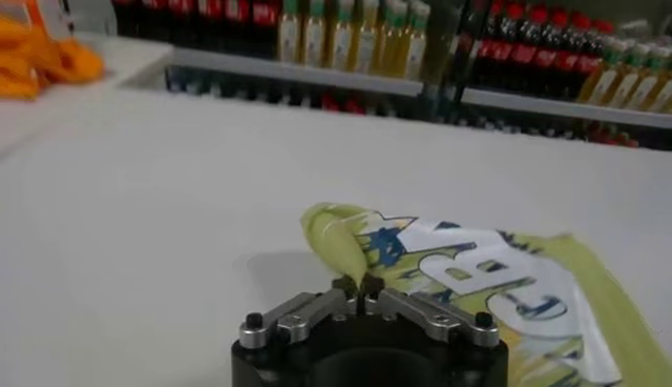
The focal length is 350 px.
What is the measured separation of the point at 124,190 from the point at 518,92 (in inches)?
44.02

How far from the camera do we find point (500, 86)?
3.484ft

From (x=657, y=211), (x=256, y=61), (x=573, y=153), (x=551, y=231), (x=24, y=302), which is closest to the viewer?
(x=24, y=302)

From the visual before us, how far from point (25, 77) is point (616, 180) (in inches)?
32.20

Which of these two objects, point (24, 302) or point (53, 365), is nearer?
point (53, 365)

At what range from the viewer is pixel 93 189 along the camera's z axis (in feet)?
1.00

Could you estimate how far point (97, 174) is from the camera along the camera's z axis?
12.75 inches

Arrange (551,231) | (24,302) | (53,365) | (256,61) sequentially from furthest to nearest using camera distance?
(256,61), (551,231), (24,302), (53,365)

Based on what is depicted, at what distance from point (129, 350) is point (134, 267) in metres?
0.07

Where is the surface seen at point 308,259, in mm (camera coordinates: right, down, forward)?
(-23, 48, 279)

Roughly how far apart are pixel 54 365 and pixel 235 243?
130 mm

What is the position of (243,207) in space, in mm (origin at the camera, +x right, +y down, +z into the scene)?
(-85, 8, 317)

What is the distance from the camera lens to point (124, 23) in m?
0.89

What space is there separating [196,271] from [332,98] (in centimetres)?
95.7

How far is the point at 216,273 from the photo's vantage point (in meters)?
0.25

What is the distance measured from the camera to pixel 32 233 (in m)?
0.25

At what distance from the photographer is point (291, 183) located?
361 millimetres

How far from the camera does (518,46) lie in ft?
3.28

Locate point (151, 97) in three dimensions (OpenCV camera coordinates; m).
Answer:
(-0.258, -0.142, 0.480)

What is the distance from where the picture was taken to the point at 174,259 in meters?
0.26

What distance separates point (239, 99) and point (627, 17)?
1441 millimetres

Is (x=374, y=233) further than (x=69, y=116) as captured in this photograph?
No

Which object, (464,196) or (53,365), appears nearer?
(53,365)
